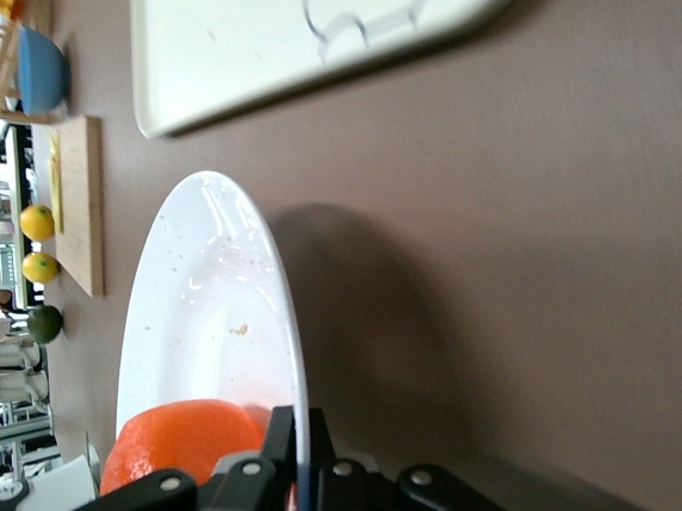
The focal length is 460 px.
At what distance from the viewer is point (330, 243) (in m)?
0.22

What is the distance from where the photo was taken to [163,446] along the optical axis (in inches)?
6.82

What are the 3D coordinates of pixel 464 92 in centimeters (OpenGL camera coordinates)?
(4.2, 5.6, -16.0)

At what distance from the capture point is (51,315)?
0.96 m

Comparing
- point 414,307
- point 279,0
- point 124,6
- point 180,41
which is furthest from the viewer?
point 124,6

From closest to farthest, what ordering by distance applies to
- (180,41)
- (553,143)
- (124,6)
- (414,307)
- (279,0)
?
(553,143) < (414,307) < (279,0) < (180,41) < (124,6)

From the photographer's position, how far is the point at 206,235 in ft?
0.78

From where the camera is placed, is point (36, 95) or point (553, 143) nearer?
point (553, 143)

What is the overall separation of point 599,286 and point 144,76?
400 mm

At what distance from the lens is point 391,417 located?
0.19 meters

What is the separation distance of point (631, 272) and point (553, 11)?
78 millimetres

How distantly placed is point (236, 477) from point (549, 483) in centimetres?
9.8

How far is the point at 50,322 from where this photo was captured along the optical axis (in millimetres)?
952

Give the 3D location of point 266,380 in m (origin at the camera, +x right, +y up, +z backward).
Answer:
(-0.034, -0.058, -0.211)

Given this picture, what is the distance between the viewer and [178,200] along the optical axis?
22.9 centimetres

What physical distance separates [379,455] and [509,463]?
0.07 m

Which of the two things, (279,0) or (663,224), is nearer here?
(663,224)

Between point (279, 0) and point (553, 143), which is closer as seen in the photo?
point (553, 143)

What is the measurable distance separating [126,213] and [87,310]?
309 millimetres

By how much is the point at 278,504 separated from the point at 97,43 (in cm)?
62.0

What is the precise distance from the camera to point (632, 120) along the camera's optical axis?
0.395 feet

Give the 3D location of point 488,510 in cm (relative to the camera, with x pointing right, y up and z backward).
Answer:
(3.3, -5.7, -10.0)

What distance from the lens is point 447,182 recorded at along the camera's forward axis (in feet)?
0.55
